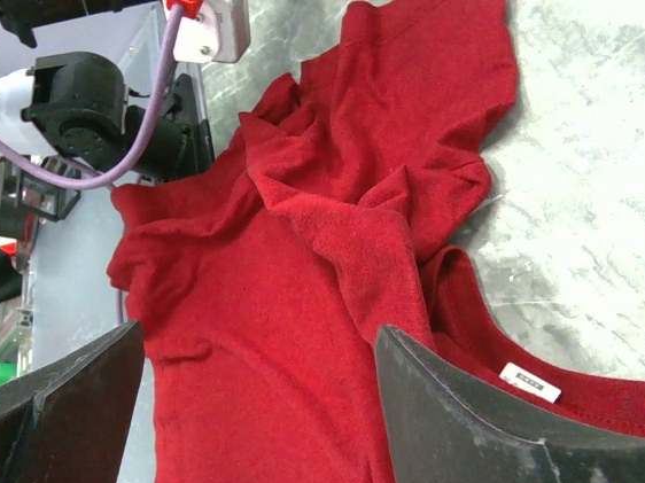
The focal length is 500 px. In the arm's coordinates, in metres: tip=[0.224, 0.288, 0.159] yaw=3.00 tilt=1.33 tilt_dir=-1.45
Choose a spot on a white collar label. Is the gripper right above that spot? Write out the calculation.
White collar label: pixel (531, 381)
Spot straight below the gripper: (487, 380)
Offset right in the image ~ 0.024 m
Offset up in the image ~ -0.004 m
Image right, in the arm's axes = (cos(yaw), sin(yaw)) = (cos(3.00), sin(3.00)) = (-0.990, 0.141)
Image up, in the arm's axes = (-sin(yaw), cos(yaw)) = (-0.141, -0.990)
Move = offset right * image right + offset up * image up = 0.024 * (-0.990, 0.141) + (-0.004) * (-0.141, -0.990) = (-0.023, 0.007) m
New position = tip + move = (0.224, 0.288) + (-0.023, 0.007) = (0.201, 0.295) m
Length of the move = sqrt((-0.023)**2 + 0.007**2) = 0.024 m
Lined up (within 0.02 m)? 0.024 >= 0.02, so no
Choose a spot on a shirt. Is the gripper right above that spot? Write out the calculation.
Shirt: pixel (297, 286)
Spot straight below the gripper: (487, 380)
Offset right in the image ~ -0.126 m
Offset up in the image ~ 0.078 m
Image right, in the arm's axes = (cos(yaw), sin(yaw)) = (cos(3.00), sin(3.00)) = (-0.990, 0.141)
Image up, in the arm's axes = (-sin(yaw), cos(yaw)) = (-0.141, -0.990)
Move = offset right * image right + offset up * image up = -0.126 * (-0.990, 0.141) + 0.078 * (-0.141, -0.990) = (0.114, -0.095) m
New position = tip + move = (0.224, 0.288) + (0.114, -0.095) = (0.338, 0.193) m
Length of the move = sqrt(0.114**2 + (-0.095)**2) = 0.148 m
Lined up (within 0.02 m)? 0.148 >= 0.02, so no
